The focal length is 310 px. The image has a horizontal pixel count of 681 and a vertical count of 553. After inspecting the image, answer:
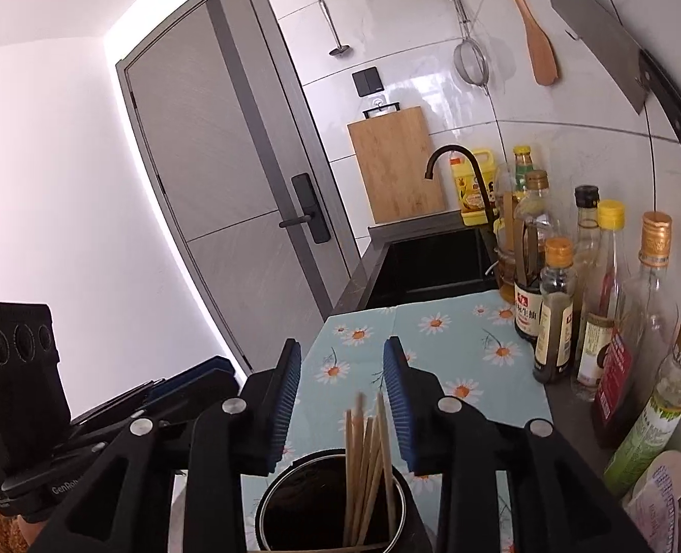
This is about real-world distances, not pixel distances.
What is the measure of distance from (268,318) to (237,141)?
2.780ft

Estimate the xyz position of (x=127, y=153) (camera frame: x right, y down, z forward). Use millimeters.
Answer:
(-1075, -619, 1218)

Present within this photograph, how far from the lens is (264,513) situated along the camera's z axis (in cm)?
16.4

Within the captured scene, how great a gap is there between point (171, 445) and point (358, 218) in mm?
1104

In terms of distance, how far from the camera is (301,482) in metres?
0.19

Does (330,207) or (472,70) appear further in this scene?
(330,207)

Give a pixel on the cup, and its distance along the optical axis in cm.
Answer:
(302, 510), 18.9 cm

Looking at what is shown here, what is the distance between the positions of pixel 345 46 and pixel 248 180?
65.4 cm

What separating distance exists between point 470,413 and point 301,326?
142.9cm

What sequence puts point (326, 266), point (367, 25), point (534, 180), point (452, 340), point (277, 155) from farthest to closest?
point (326, 266)
point (277, 155)
point (367, 25)
point (452, 340)
point (534, 180)

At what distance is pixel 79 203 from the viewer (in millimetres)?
982

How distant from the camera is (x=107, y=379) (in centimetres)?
102.2

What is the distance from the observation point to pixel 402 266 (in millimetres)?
1049

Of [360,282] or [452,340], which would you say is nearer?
[452,340]

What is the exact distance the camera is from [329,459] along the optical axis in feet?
0.66

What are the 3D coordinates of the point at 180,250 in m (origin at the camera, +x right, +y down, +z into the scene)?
(-0.830, -0.132, 1.470)

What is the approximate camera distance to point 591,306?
10.11 inches

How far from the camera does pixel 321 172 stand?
42.93 inches
